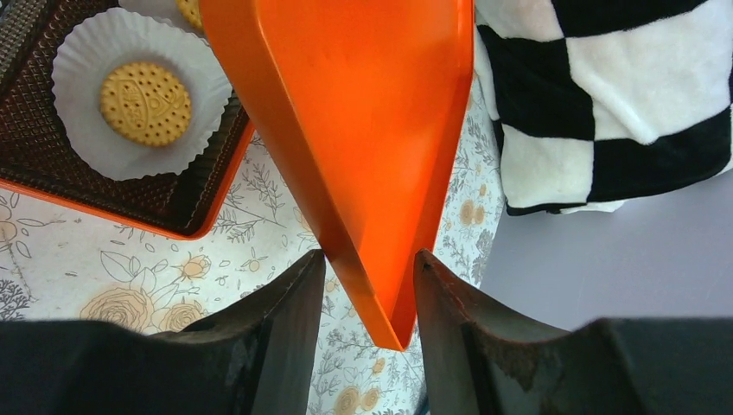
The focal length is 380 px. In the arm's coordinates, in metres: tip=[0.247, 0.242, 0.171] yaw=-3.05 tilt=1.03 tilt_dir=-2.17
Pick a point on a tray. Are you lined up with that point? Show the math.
Tray: at (166, 203)
Spot straight below the gripper: (198, 213)
Offset right in the picture ≈ -0.025 m
Offset up in the picture ≈ 0.010 m
Picture right, in the arm's axes = (cos(yaw), sin(yaw)) = (cos(-3.05), sin(-3.05)) = (-0.996, -0.091)
Picture up, in the arm's axes = (-sin(yaw), cos(yaw)) = (0.091, -0.996)
Move = offset right × picture right + offset up × picture up = -0.025 × (-0.996, -0.091) + 0.010 × (0.091, -0.996) = (0.026, -0.008) m
New position = tip + move = (0.247, 0.242) + (0.026, -0.008) = (0.273, 0.234) m
Distance to move = √(0.026² + (-0.008)²) = 0.027 m
Lined up (within 0.02 m)? 0.027 ≥ 0.02, so no
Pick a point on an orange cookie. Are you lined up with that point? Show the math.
Orange cookie: at (146, 101)
Spot straight below the gripper: (198, 213)
Offset right in the picture ≈ -0.032 m
Offset up in the picture ≈ 0.072 m
Picture right, in the arm's axes = (cos(yaw), sin(yaw)) = (cos(-3.05), sin(-3.05)) = (-0.996, -0.091)
Picture up, in the arm's axes = (-sin(yaw), cos(yaw)) = (0.091, -0.996)
Move = offset right × picture right + offset up × picture up = -0.032 × (-0.996, -0.091) + 0.072 × (0.091, -0.996) = (0.038, -0.069) m
New position = tip + move = (0.247, 0.242) + (0.038, -0.069) = (0.285, 0.173) m
Distance to move = √(0.038² + (-0.069)²) = 0.079 m
Lined up (within 0.02 m)? 0.079 ≥ 0.02, so no
